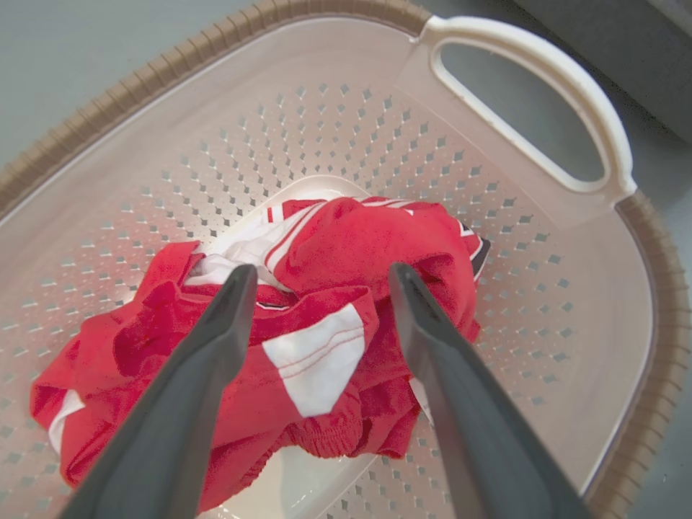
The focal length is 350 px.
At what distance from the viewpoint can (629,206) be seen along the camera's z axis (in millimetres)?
142

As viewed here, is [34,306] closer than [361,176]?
Yes

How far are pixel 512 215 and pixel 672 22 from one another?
0.19 metres

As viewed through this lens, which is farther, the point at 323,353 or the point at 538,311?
the point at 538,311

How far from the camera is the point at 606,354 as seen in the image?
0.479 ft

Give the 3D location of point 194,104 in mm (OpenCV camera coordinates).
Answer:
(-73, -75, 164)

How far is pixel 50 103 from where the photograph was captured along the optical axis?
11.43 inches

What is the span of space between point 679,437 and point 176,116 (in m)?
0.43

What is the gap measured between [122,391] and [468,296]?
6.22 inches

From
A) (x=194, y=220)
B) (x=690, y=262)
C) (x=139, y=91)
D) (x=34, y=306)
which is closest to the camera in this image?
(x=139, y=91)

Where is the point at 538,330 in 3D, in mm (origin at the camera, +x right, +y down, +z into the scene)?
(100, 37, 185)

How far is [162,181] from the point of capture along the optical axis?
185 millimetres

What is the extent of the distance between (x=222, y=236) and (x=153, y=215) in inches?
2.55

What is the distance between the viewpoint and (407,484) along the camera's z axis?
0.19 metres

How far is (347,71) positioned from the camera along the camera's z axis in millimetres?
183

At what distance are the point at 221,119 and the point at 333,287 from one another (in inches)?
4.33

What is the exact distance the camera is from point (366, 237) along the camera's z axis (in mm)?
154

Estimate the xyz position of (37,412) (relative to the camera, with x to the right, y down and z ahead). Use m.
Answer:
(-0.164, 0.082, 0.176)

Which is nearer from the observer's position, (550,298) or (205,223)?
(550,298)

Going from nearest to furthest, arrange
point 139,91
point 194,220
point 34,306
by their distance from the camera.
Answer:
point 139,91, point 34,306, point 194,220

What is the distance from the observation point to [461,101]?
166 mm

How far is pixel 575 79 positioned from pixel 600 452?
136mm

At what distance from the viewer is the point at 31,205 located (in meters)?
0.14
